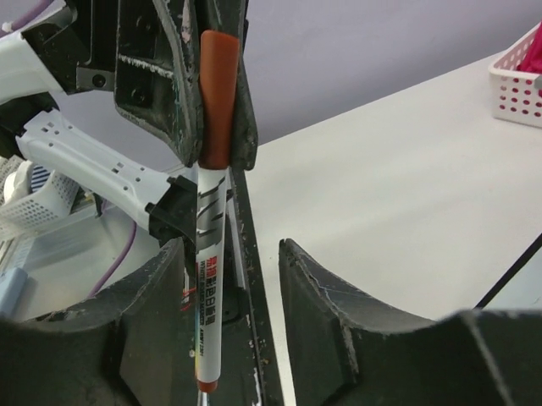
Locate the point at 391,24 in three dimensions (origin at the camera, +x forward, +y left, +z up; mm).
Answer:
(670, -212, 317)

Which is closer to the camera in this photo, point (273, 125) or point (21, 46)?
point (21, 46)

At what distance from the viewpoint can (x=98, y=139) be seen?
70.6 centimetres

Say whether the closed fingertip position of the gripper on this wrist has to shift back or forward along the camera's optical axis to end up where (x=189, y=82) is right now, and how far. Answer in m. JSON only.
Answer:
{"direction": "back", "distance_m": 0.035}

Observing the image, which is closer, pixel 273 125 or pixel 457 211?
pixel 457 211

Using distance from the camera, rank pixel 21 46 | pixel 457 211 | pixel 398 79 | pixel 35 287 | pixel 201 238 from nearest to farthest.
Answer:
1. pixel 201 238
2. pixel 21 46
3. pixel 457 211
4. pixel 35 287
5. pixel 398 79

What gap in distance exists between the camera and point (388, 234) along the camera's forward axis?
481mm

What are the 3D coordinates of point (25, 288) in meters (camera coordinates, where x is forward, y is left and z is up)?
(0.648, 0.465, -0.162)

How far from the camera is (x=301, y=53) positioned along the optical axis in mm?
675

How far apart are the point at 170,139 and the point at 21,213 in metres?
0.75

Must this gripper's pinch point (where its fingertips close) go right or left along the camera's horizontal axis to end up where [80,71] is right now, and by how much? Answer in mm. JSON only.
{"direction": "left", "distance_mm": 72}

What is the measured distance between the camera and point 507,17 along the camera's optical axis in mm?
700

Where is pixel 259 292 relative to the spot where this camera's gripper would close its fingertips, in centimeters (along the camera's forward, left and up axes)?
(33.6, 0.0, -10.1)

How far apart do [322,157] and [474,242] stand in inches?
10.74

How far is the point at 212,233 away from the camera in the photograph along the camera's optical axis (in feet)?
0.41

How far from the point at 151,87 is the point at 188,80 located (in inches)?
2.03

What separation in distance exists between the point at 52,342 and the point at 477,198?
520 mm

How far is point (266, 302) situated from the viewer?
1.541ft

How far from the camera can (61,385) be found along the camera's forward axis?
40mm

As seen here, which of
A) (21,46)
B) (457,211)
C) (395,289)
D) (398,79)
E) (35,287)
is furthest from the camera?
(398,79)

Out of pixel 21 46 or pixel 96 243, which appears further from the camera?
pixel 96 243

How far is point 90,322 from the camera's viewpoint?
62mm

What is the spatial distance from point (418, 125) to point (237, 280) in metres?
0.38

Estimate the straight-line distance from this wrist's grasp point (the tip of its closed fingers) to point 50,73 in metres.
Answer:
0.25

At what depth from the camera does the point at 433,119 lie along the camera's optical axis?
61.0 cm

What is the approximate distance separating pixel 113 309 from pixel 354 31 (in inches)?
27.55

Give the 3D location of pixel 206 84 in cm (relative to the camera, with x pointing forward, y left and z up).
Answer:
(11.3, 2.0, 3.7)
